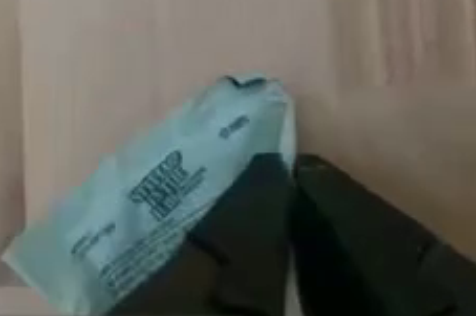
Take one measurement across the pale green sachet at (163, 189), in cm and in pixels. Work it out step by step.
True size: about 5.8 cm
Opposite edges: (38, 288), (286, 93)
Apparent size = sqrt((286 - 38)^2 + (288 - 93)^2) = 315 px
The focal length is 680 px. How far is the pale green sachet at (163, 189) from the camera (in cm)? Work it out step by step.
Distance = focal length * true size / apparent size = 680 * 5.8 / 315 = 12.5 cm
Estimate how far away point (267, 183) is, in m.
0.09
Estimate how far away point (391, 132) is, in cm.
11.2
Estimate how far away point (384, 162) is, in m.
0.11
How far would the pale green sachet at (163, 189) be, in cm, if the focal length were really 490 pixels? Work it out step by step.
Distance = focal length * true size / apparent size = 490 * 5.8 / 315 = 9.0 cm
